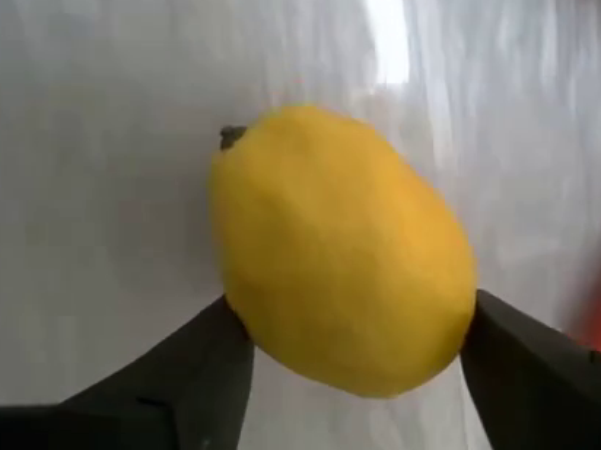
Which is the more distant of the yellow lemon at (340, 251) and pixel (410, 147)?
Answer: pixel (410, 147)
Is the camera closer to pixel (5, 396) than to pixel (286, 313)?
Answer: no
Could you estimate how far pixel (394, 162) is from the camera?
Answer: roughly 8.9 cm
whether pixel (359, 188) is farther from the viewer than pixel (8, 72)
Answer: no
